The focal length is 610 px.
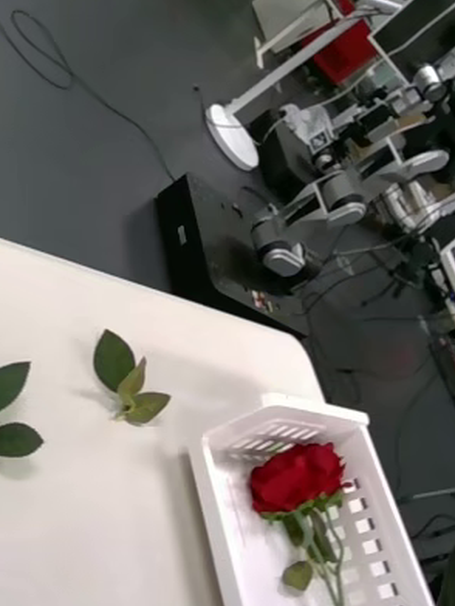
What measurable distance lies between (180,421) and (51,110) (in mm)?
1895

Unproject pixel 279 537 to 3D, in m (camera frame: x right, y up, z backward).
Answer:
(0.060, -0.276, -0.742)

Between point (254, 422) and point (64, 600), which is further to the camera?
point (254, 422)

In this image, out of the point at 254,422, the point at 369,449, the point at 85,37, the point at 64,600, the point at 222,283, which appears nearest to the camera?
the point at 64,600

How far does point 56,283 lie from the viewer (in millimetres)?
642

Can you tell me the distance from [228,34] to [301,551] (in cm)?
480.3

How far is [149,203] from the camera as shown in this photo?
8.285ft

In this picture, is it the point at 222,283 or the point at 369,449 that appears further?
the point at 222,283

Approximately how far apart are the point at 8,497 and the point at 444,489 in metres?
3.612

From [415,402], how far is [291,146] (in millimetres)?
1841

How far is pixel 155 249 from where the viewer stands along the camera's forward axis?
7.847 ft

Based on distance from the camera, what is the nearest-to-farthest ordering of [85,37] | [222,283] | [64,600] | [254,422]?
[64,600] < [254,422] < [222,283] < [85,37]

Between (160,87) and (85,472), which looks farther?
(160,87)

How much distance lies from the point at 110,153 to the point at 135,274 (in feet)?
1.971

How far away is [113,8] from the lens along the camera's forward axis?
3.237m

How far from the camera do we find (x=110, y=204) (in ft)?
7.494

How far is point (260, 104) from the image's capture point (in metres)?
4.415

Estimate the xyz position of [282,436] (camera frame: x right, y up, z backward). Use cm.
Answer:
(6.5, -16.1, -75.4)

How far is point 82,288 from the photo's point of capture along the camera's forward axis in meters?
0.673

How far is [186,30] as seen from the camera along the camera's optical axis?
4.080 m

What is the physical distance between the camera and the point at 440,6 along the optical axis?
3009mm

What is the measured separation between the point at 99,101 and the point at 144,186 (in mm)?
451

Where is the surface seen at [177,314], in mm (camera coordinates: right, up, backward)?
(-68, -15, -812)
